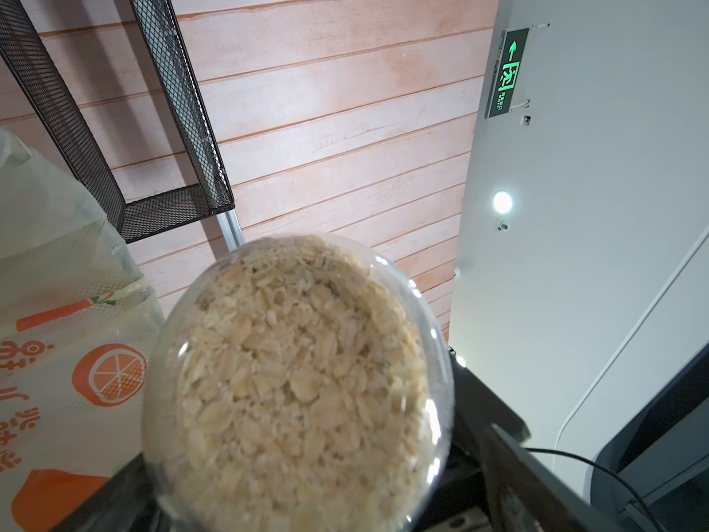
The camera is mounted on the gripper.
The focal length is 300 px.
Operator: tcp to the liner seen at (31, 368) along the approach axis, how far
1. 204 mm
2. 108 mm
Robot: 2
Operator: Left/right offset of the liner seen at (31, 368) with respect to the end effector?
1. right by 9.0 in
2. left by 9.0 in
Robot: 2
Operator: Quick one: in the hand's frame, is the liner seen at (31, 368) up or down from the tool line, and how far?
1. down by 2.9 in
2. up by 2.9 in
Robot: 1
